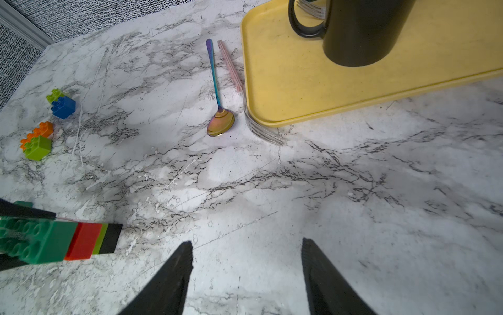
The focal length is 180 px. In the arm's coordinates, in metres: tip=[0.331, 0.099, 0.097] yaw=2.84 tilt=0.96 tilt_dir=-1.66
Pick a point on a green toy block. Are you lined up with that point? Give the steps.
Green toy block: pixel (42, 245)
Spot straight below the gripper: (272, 251)
Error right in the image ≈ -0.176 m
Error up in the image ≈ 0.002 m
Image right, in the arm's axes = (cos(yaw), sin(yaw)) = (cos(2.84), sin(2.84)) = (-0.955, 0.297)
Image up, in the arm's axes = (-sin(yaw), cos(yaw)) = (-0.297, -0.955)
Move = error right · image right + error up · image up = -0.176 · (-0.955, 0.297) + 0.002 · (-0.297, -0.955) = (0.167, -0.054) m
Goal = tip + move = (0.331, 0.099) + (0.167, -0.054) = (0.498, 0.045) m
Distance to move = √(0.167² + (-0.054)²) = 0.176 m
Lined up (within 0.02 m)? 0.176 ≥ 0.02, so no
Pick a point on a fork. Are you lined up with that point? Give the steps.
Fork: pixel (313, 10)
Spot straight below the gripper: (272, 251)
Error right in the image ≈ 0.083 m
Error up in the image ≈ 0.297 m
Image right, in the arm's axes = (cos(yaw), sin(yaw)) = (cos(2.84), sin(2.84)) = (-0.955, 0.297)
Image up, in the arm's axes = (-sin(yaw), cos(yaw)) = (-0.297, -0.955)
Move = error right · image right + error up · image up = 0.083 · (-0.955, 0.297) + 0.297 · (-0.297, -0.955) = (-0.167, -0.259) m
Goal = tip + move = (0.331, 0.099) + (-0.167, -0.259) = (0.164, -0.160) m
Distance to move = √((-0.167)² + (-0.259)²) = 0.308 m
Lined up (within 0.02 m)? 0.308 ≥ 0.02, so no
